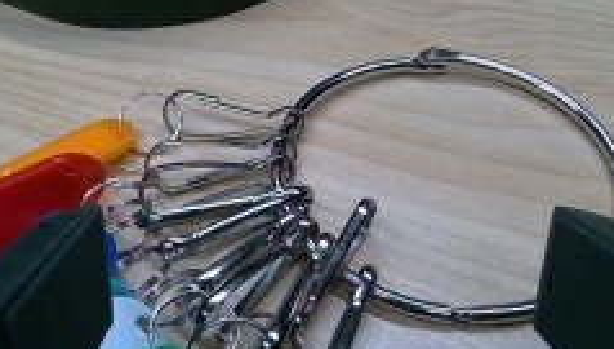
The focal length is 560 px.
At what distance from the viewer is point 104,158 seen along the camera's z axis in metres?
0.146

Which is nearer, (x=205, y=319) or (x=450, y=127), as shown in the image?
(x=205, y=319)

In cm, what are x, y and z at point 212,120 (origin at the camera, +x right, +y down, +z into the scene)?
(-2.8, -1.6, 16.3)

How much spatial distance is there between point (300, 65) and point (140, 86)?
0.164 feet

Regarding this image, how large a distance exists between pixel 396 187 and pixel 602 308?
71 mm

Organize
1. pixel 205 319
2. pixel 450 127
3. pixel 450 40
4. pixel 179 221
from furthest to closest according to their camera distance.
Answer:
pixel 450 40 > pixel 450 127 > pixel 179 221 > pixel 205 319

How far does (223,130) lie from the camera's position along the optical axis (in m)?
0.161

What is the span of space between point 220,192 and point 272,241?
0.073ft

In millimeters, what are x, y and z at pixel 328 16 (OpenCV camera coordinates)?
(7, -53, 194)

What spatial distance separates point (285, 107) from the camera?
0.162m

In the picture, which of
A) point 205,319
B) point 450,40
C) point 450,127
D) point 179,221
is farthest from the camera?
point 450,40

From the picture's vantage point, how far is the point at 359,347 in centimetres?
11.8

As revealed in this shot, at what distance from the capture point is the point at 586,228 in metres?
0.082

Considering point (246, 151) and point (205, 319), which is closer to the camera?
point (205, 319)

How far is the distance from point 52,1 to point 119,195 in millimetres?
87

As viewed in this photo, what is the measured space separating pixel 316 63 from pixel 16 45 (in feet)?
0.338

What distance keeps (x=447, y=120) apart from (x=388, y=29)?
0.044 meters

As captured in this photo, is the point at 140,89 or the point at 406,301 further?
the point at 140,89

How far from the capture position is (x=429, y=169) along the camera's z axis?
0.491ft

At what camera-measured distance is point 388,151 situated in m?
0.154

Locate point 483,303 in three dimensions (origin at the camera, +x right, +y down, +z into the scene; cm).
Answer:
(3.9, 2.9, 12.4)

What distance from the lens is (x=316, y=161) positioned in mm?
152

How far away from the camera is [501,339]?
4.68 inches
